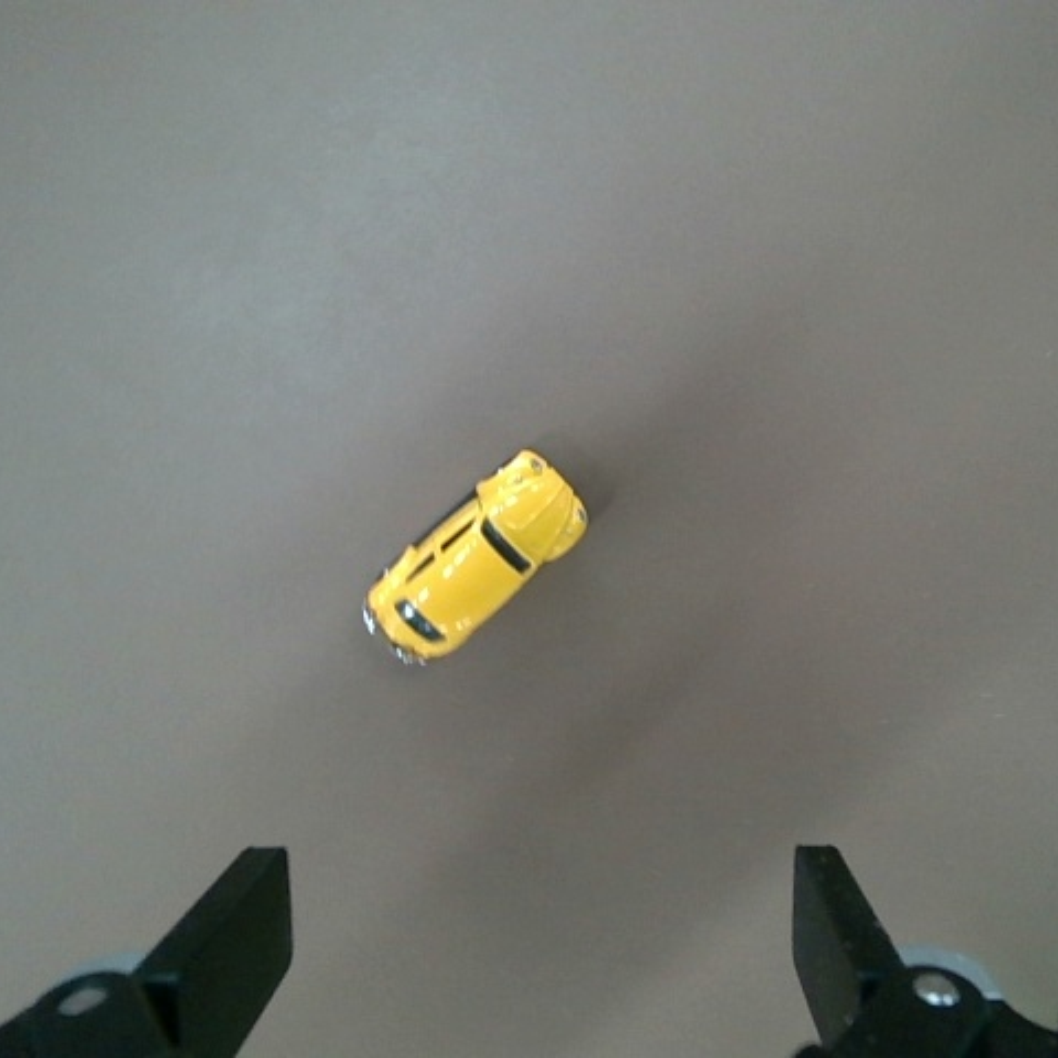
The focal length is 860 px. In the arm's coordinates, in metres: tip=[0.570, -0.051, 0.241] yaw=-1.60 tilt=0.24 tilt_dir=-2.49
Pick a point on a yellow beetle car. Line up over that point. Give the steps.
Yellow beetle car: at (525, 516)
Spot straight below the gripper: (495, 550)
Gap right in the image: about 0.015 m
Gap up in the image: about 0.012 m
Image right, in the arm's axes = (cos(yaw), sin(yaw)) = (cos(-1.60), sin(-1.60)) = (-0.029, -1.000)
Image up, in the arm's axes = (-sin(yaw), cos(yaw)) = (1.000, -0.029)
Move = gap right * image right + gap up * image up = 0.015 * (-0.029, -1.000) + 0.012 * (1.000, -0.029) = (0.012, -0.015) m
Target = tip + move = (0.570, -0.051) + (0.012, -0.015) = (0.582, -0.066) m
Length of the move = sqrt(0.012^2 + (-0.015)^2) = 0.019 m
Lined up to begin with (within 0.02 m)? 0.019 < 0.02, so yes
